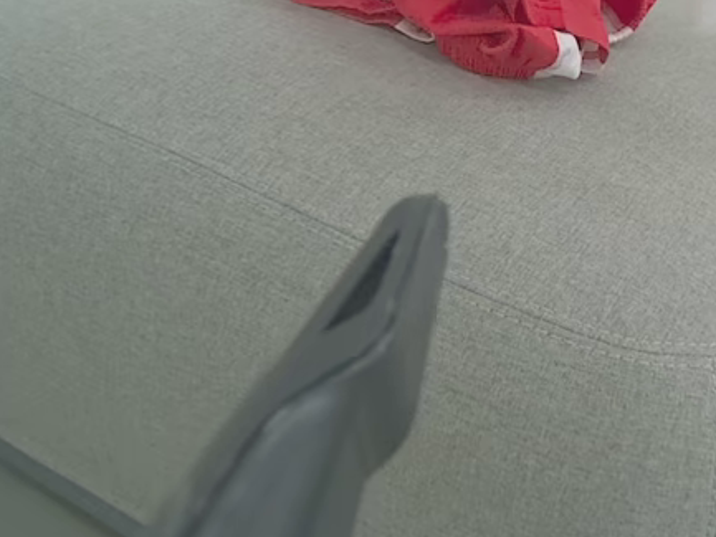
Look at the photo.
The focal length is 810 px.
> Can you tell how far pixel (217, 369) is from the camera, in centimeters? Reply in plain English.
Pixel (217, 369) is at a depth of 42.9 centimeters.
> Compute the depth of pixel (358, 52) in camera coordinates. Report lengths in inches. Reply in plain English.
Measured from the camera, pixel (358, 52) is 19.1 inches away.
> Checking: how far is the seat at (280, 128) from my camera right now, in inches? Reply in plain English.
The seat at (280, 128) appears at a camera distance of 17.4 inches.
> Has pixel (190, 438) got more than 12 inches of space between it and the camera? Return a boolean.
true
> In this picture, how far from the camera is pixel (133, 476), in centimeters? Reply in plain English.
Relative to the camera, pixel (133, 476) sits at a depth of 49.7 centimeters.
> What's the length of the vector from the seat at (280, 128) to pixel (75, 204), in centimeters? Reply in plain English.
The segment joining the seat at (280, 128) and pixel (75, 204) has a length of 10.6 centimeters.
